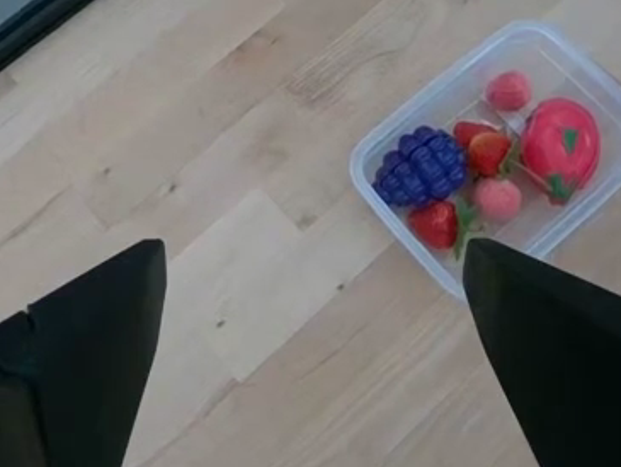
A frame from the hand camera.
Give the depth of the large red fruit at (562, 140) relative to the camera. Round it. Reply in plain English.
Maybe 35cm.
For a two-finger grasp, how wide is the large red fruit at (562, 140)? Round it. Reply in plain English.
Close to 5cm.
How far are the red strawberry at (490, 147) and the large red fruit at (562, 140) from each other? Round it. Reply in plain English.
Looks like 4cm.
